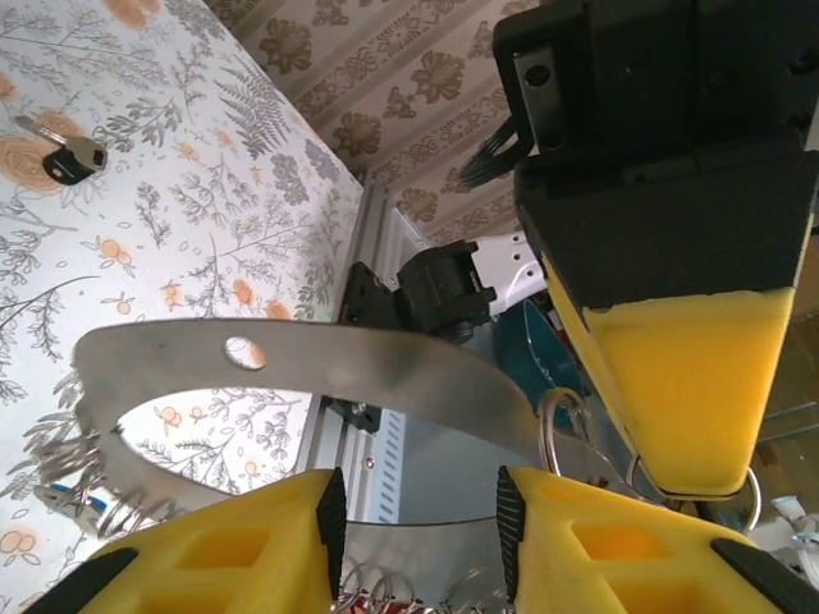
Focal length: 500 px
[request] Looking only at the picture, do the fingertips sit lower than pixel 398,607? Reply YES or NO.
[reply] NO.
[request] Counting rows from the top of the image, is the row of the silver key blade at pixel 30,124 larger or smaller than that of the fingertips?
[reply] The row number is smaller for the silver key blade at pixel 30,124.
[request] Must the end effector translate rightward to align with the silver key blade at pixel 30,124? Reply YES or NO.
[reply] NO
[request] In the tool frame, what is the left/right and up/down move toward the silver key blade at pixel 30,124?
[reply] Move 246 mm to the left and 40 mm up.
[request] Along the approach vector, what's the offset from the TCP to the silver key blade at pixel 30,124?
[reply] The silver key blade at pixel 30,124: 262 mm.
